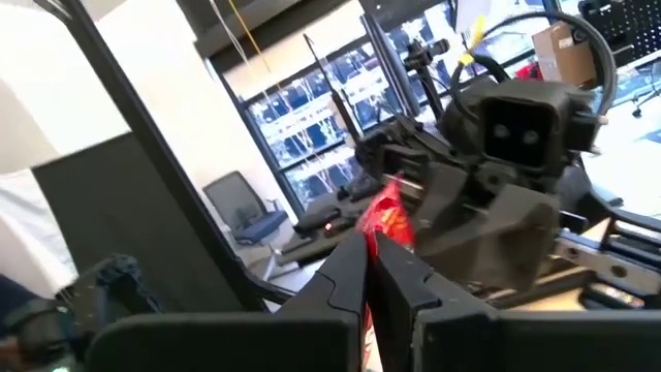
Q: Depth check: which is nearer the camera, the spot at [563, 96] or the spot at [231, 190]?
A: the spot at [563, 96]
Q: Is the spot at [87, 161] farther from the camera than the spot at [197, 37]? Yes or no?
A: no
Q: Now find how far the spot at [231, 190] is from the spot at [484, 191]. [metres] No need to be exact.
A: 3.5 m
